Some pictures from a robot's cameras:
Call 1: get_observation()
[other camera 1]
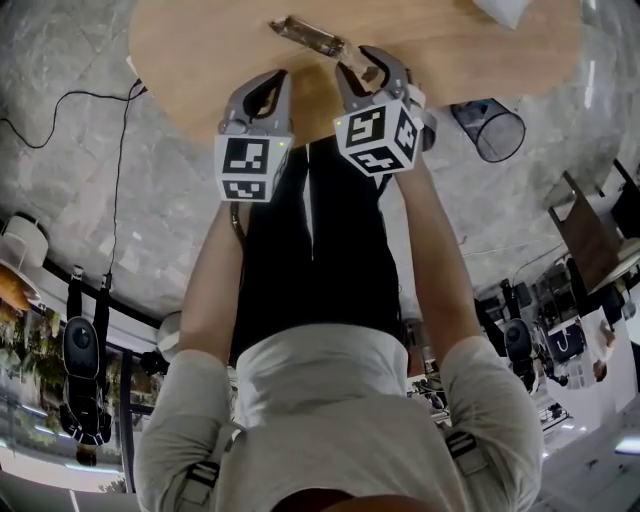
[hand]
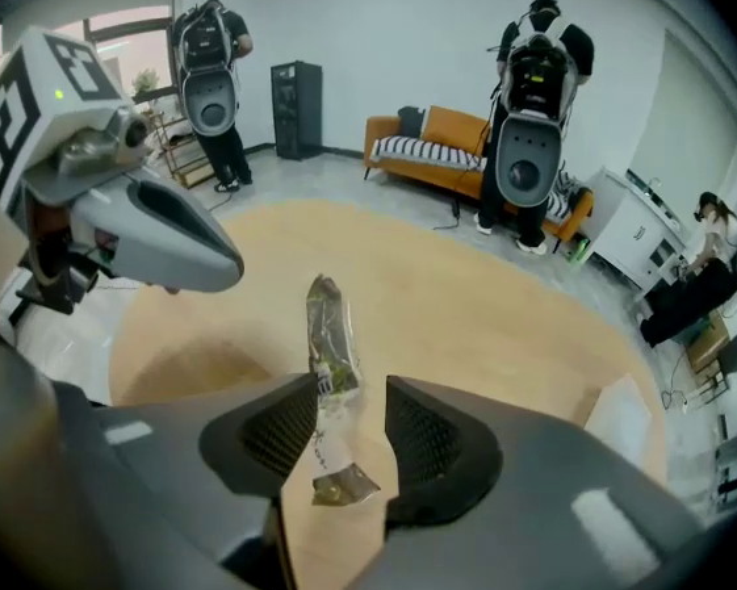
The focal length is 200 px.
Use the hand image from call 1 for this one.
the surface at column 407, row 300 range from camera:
0.27 meters
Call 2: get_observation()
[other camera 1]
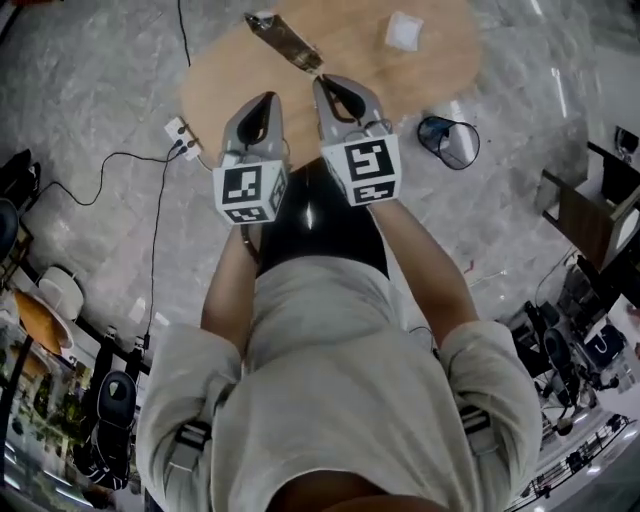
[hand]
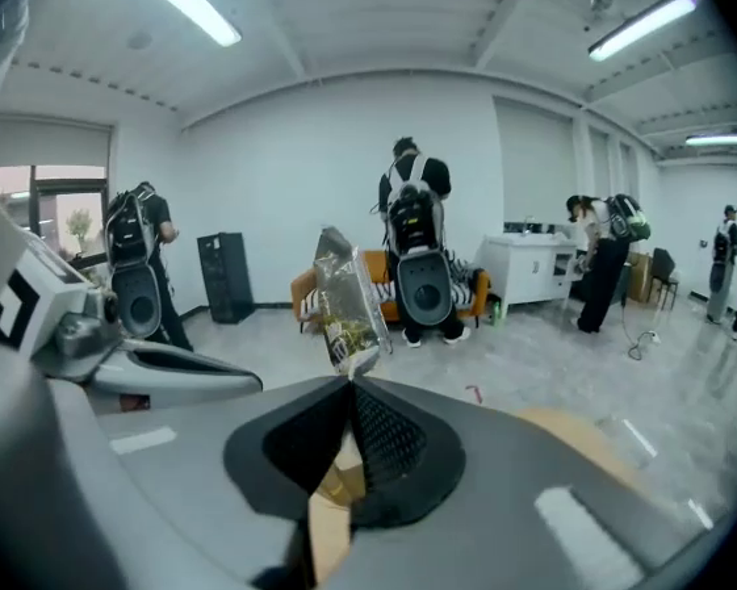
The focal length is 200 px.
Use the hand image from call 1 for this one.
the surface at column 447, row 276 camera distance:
0.30 meters
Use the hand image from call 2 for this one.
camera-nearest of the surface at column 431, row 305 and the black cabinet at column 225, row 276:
the surface at column 431, row 305
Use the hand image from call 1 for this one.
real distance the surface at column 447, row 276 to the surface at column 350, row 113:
2.35 meters
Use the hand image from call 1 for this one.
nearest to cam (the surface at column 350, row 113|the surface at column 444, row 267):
the surface at column 444, row 267
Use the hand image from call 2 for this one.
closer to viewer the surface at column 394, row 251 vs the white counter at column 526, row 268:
the surface at column 394, row 251
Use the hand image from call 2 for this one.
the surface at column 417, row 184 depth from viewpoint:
1.02 meters
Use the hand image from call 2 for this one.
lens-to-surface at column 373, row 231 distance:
2.10 meters
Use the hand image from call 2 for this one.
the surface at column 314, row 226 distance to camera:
2.09 meters
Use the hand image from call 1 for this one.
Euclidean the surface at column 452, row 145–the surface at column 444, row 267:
1.64 meters
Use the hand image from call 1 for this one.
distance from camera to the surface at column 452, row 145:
1.32 meters
